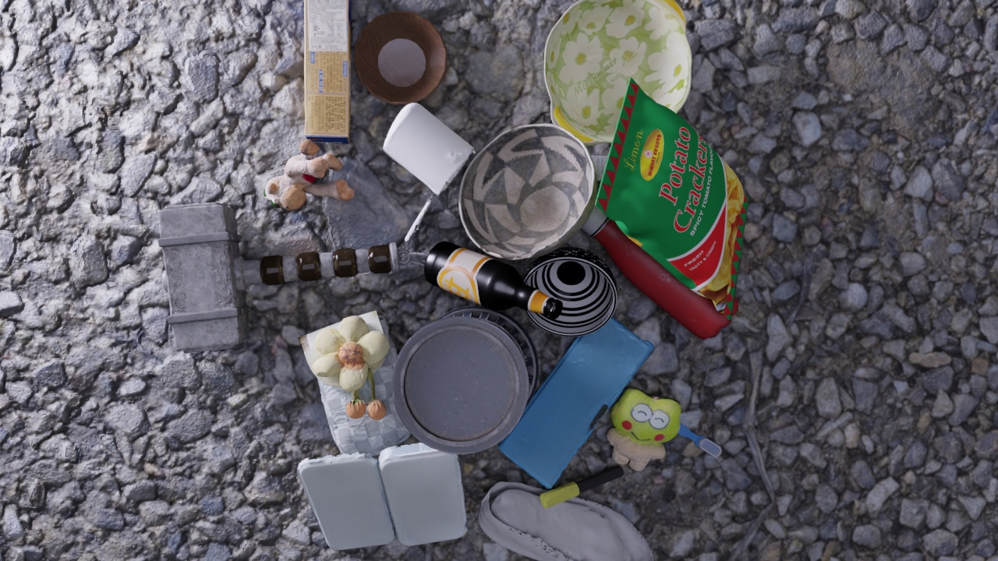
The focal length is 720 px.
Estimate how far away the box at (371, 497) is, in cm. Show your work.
Opposite edges: (310, 505), (462, 484)
Actual size across the view ≈ 18.8 cm
Apparent size = √((462 − 310)² + (505 − 484)²) = 153 px
Depth = focal length × actual size / apparent size = 720 × 18.8 / 153 = 88.5 cm
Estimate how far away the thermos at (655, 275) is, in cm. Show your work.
Opposite edges: (585, 221), (720, 331)
Actual size across the view ≈ 22.6 cm
Apparent size = √((720 − 585)² + (331 − 221)²) = 174 px
Depth = focal length × actual size / apparent size = 720 × 22.6 / 174 = 93.5 cm
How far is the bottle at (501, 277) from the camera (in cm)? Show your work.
Opposite edges: (425, 257), (560, 311)
Actual size across the view ≈ 17.8 cm
Apparent size = √((560 − 425)² + (311 − 257)²) = 145 px
Depth = focal length × actual size / apparent size = 720 × 17.8 / 145 = 88.4 cm
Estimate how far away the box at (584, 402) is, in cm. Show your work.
Opposite edges: (628, 329), (524, 471)
Actual size across the view ≈ 23.3 cm
Apparent size = √((628 − 524)² + (471 − 329)²) = 176 px
Depth = focal length × actual size / apparent size = 720 × 23.3 / 176 = 95.3 cm
